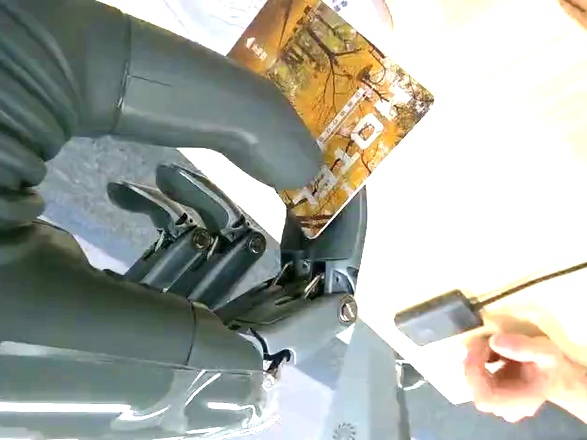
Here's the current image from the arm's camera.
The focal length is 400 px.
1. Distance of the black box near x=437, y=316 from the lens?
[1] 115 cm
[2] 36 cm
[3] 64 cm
[2] 36 cm
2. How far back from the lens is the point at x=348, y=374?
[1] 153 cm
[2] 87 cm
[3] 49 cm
[1] 153 cm
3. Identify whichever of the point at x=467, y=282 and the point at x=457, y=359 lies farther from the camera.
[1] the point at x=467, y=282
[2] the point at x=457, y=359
[2] the point at x=457, y=359
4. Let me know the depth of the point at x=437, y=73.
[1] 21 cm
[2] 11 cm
[1] 21 cm
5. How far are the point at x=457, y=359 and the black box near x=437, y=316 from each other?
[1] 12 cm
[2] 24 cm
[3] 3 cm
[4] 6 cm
[1] 12 cm
